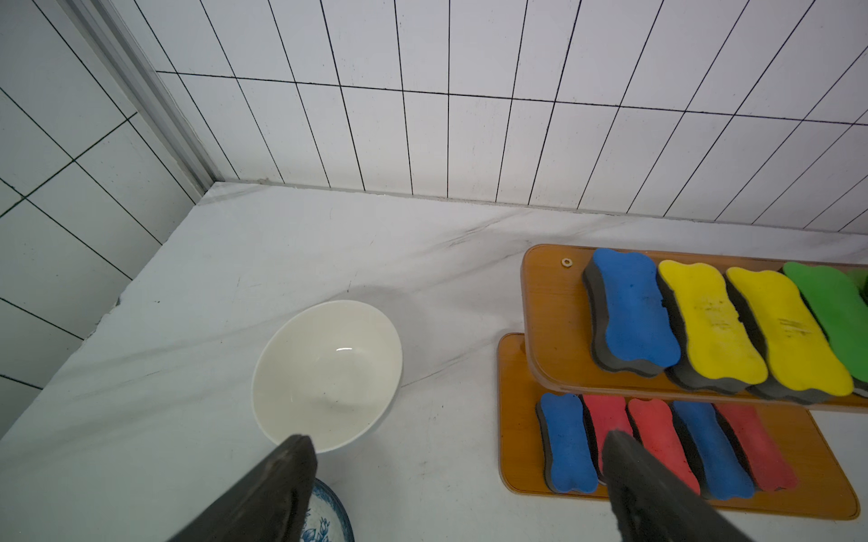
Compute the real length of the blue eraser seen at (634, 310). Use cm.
6.7
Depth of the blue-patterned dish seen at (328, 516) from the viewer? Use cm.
22.0
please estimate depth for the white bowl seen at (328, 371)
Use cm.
29.7
